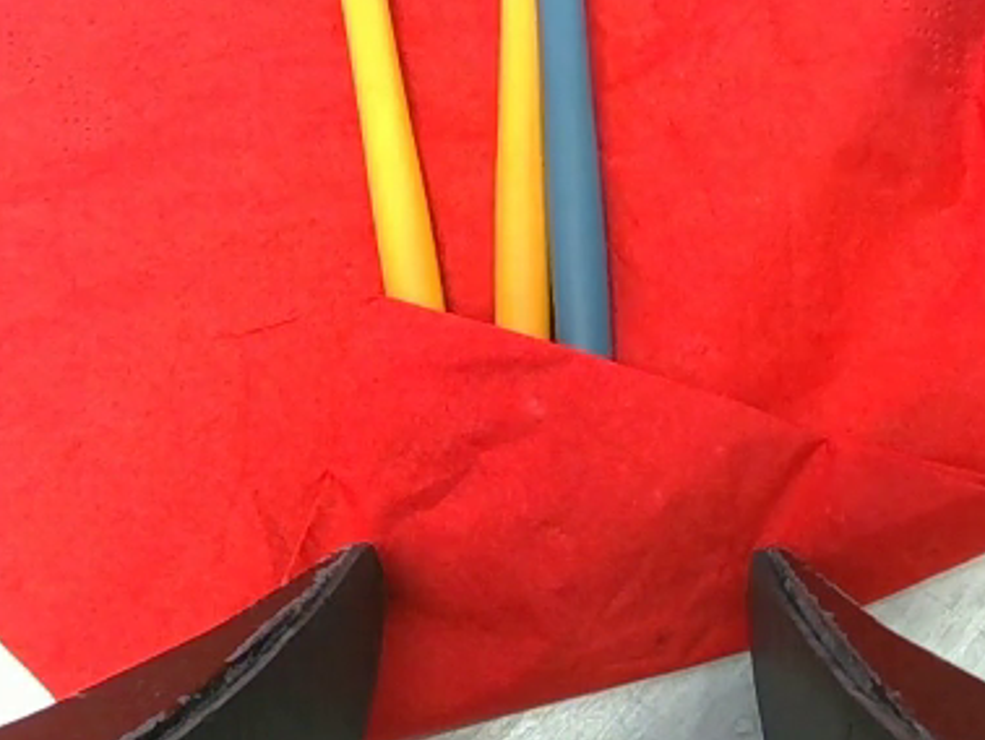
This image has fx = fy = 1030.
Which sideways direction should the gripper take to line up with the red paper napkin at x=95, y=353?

left

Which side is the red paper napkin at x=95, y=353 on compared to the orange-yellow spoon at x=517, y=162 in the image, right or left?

left

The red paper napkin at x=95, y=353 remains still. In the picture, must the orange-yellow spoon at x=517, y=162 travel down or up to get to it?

down

